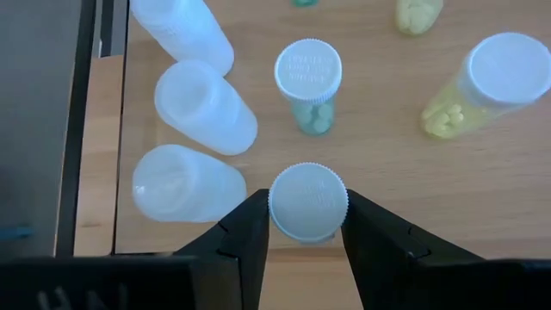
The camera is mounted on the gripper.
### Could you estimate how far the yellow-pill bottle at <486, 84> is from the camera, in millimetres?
96

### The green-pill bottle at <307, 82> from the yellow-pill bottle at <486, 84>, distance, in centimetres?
6.3

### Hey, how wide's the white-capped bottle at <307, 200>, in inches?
1.1

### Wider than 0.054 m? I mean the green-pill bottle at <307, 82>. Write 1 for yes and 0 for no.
0

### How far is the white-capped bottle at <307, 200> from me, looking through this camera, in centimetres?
9.4

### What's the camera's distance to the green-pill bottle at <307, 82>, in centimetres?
10.8

